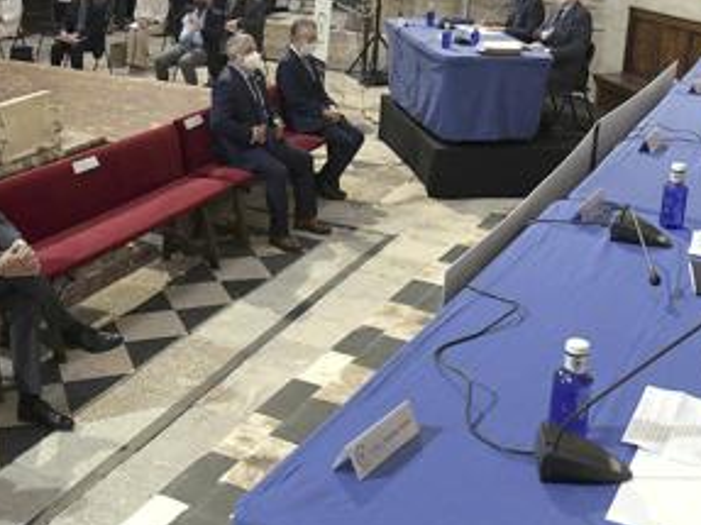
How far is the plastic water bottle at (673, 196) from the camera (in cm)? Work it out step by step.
Edges: (678, 161), (671, 231)
True span ≈ 26.8 cm
Span in the image = √((678 - 671)² + (231 - 161)²) = 70 px
Focal length ≈ 1100 px
Depth = focal length · true span / span in the image = 1100 · 26.8 / 70 = 421.1 cm
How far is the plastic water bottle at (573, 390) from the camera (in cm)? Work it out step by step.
Edges: (577, 336), (566, 430)
True span ≈ 22.6 cm
Span in the image = √((577 - 566)² + (430 - 336)²) = 95 px
Depth = focal length · true span / span in the image = 1100 · 22.6 / 95 = 261.7 cm
